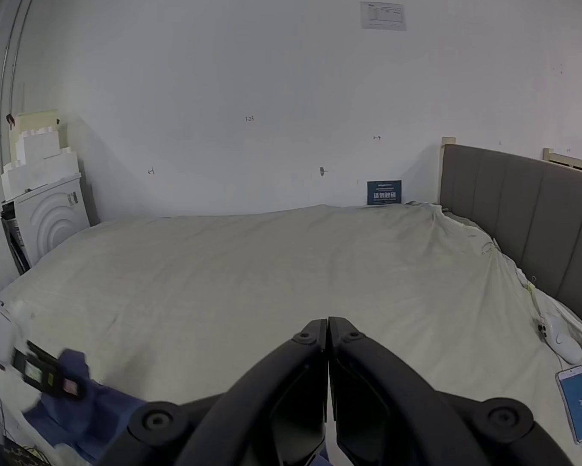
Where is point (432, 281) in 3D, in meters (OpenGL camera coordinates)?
(0.336, -0.123, -0.512)

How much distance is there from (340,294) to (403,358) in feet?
0.720

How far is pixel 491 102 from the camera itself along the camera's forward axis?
0.858 metres

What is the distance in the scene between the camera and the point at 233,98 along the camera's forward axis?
3.487 ft

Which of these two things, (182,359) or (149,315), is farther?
(149,315)

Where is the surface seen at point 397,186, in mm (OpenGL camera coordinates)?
(533, 231, -1127)

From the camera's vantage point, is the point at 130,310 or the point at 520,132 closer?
the point at 130,310

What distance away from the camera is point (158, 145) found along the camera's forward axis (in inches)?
47.34

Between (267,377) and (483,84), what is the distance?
150.0 centimetres

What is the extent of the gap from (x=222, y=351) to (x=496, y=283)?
2.043 ft

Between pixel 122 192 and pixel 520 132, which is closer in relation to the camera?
pixel 520 132

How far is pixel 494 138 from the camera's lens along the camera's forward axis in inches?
36.77

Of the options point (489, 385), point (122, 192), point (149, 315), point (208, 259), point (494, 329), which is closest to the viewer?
point (489, 385)

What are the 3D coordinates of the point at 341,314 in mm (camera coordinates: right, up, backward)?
(103, -173, -488)

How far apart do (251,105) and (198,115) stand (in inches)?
11.66

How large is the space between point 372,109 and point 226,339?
1.089 meters

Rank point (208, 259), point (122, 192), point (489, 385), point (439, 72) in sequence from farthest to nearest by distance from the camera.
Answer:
1. point (122, 192)
2. point (439, 72)
3. point (208, 259)
4. point (489, 385)

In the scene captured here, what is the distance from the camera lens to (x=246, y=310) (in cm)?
53.8

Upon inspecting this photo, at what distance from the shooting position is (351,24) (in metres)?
0.841

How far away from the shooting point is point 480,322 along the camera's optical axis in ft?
1.183

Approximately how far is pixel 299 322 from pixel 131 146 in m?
1.412

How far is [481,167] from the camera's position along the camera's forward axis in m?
0.634

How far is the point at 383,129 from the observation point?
3.384 feet
